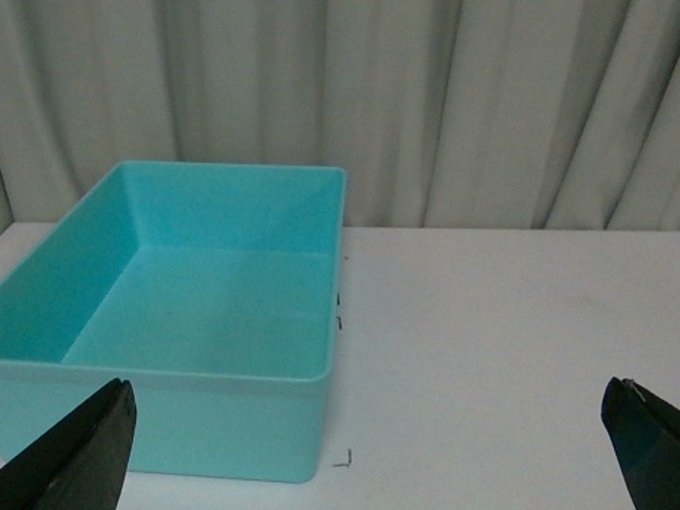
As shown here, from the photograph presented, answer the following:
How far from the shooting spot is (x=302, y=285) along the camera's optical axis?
594mm

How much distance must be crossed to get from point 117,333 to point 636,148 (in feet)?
1.880

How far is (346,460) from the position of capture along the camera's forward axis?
408mm

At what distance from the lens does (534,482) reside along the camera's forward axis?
15.79 inches

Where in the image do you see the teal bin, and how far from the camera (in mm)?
[282,430], 354 mm

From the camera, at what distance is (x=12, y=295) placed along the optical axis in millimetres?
396

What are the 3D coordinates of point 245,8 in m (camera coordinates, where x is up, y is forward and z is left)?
(0.236, 0.555, 0.091)

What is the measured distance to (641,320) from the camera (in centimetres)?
58.2

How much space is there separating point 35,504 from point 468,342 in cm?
49.2

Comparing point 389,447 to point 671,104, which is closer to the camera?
point 389,447

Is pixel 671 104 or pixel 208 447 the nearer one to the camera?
pixel 208 447

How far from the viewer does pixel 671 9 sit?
1.904ft

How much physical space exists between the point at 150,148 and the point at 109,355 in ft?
0.771

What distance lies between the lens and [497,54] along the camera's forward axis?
1.904 feet

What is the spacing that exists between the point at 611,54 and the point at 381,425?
43.9 centimetres

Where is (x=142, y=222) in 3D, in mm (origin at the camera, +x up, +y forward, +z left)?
(36, 627, 215)

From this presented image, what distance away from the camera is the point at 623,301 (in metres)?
0.612

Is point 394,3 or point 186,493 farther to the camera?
point 394,3
